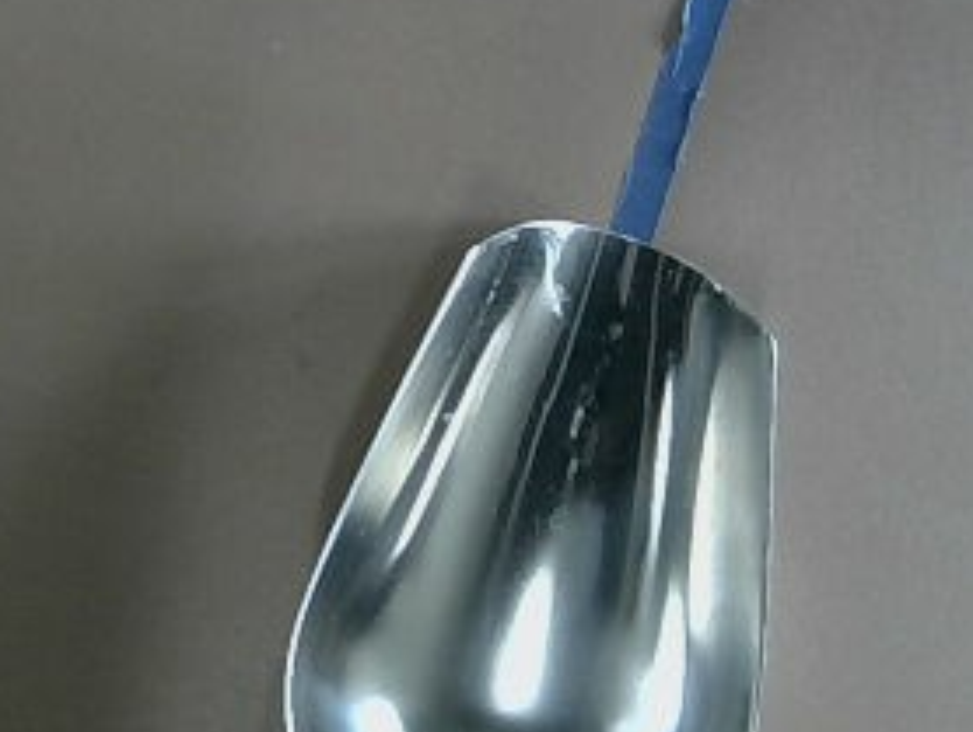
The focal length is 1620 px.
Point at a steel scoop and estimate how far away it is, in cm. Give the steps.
Location: (526, 642)
Edge pixels: (291, 647), (759, 676)
Span in the image = √((759 − 291)² + (676 − 647)²) = 469 px
Actual span ≈ 10.4 cm
Depth = focal length × actual span / span in the image = 1620 × 10.4 / 469 = 35.9 cm
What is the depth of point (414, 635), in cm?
35.5
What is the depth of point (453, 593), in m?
0.354
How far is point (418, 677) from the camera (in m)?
0.353
